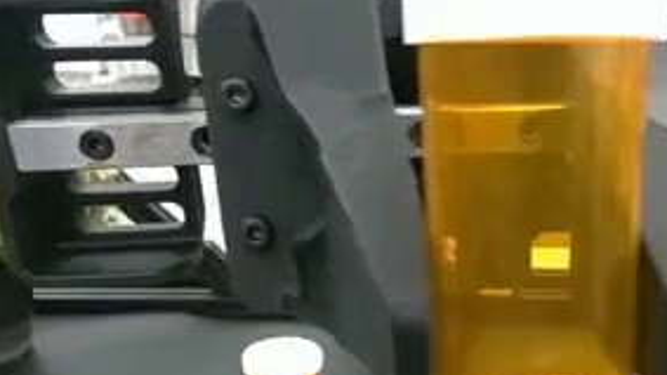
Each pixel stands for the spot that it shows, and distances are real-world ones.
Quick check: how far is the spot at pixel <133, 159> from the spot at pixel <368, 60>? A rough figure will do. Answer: 5 centimeters or so.
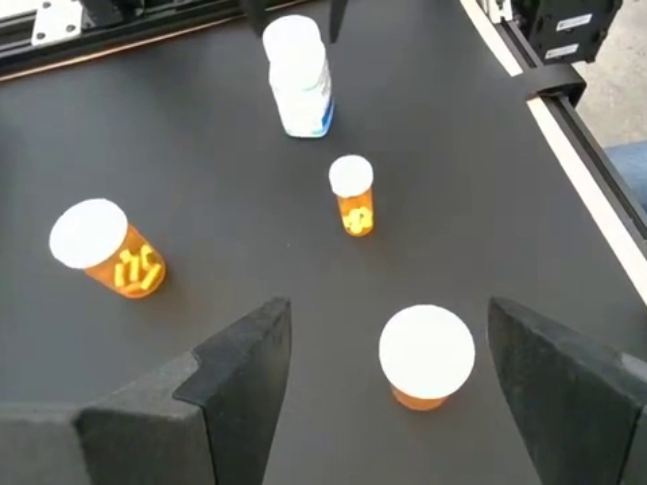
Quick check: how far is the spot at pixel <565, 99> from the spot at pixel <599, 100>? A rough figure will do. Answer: 126 centimeters or so.
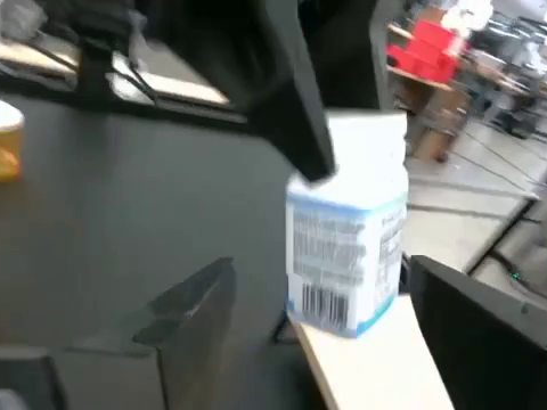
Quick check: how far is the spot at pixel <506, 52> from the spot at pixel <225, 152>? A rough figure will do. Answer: 487 centimeters or so.
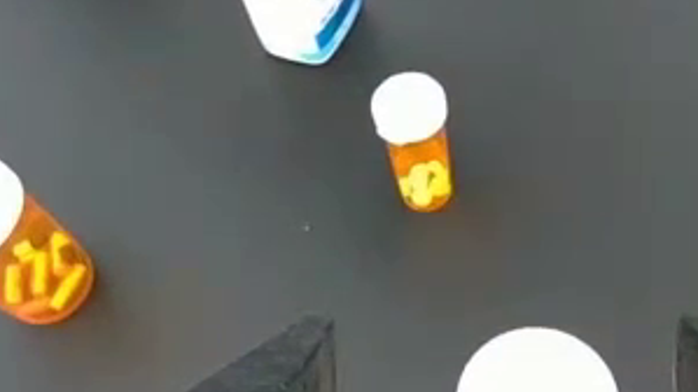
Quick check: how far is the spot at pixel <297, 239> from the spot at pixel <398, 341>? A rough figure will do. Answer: 6 centimeters or so.
